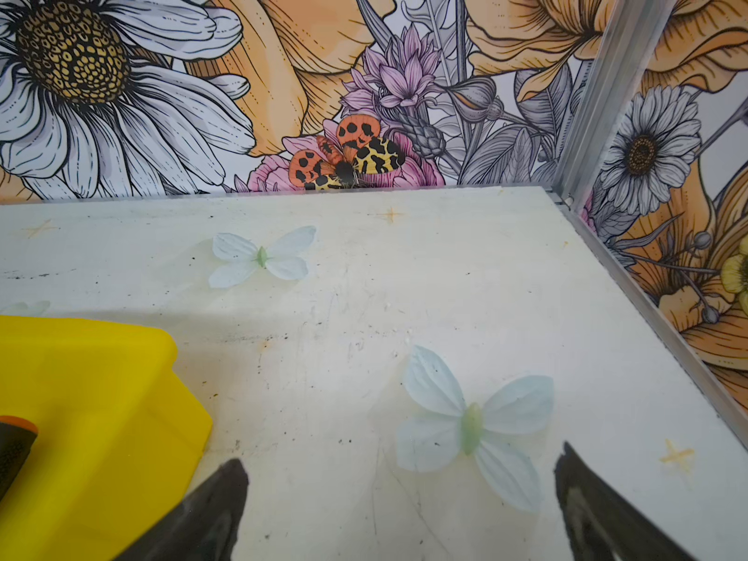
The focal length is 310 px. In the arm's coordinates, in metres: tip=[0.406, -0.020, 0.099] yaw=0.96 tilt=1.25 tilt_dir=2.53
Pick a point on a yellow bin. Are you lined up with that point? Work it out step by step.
Yellow bin: at (134, 425)
Spot straight below the gripper: (398, 538)
Error right in the picture ≈ -0.110 m
Error up in the picture ≈ 0.024 m
Picture right, in the arm's axes = (cos(yaw), sin(yaw)) = (cos(0.96), sin(0.96)) = (0.574, 0.819)
Picture up, in the arm's axes = (-sin(yaw), cos(yaw)) = (-0.819, 0.574)
Move = error right * picture right + error up * picture up = -0.110 * (0.574, 0.819) + 0.024 * (-0.819, 0.574) = (-0.083, -0.076) m
Goal = tip + move = (0.406, -0.020) + (-0.083, -0.076) = (0.323, -0.096) m
Distance to move = sqrt((-0.083)^2 + (-0.076)^2) = 0.113 m
Lined up (within 0.02 m)? 0.113 >= 0.02, so no
